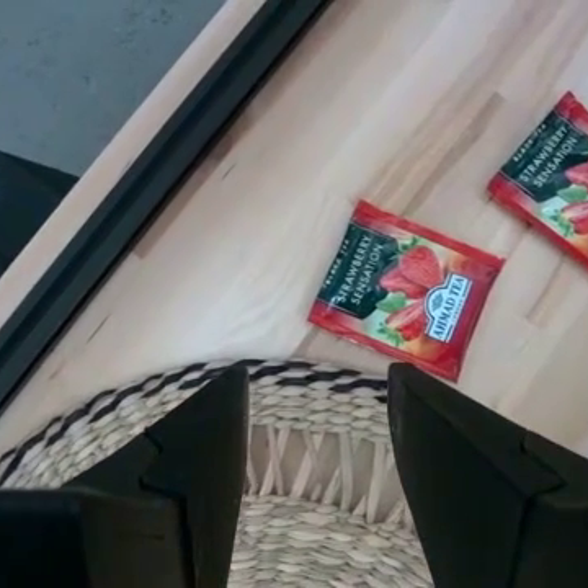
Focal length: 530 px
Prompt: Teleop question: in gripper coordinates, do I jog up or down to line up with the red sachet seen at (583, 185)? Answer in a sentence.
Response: It's up in the gripper's frame.

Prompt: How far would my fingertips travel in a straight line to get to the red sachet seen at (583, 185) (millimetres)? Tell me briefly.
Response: Looks like 210 millimeters.

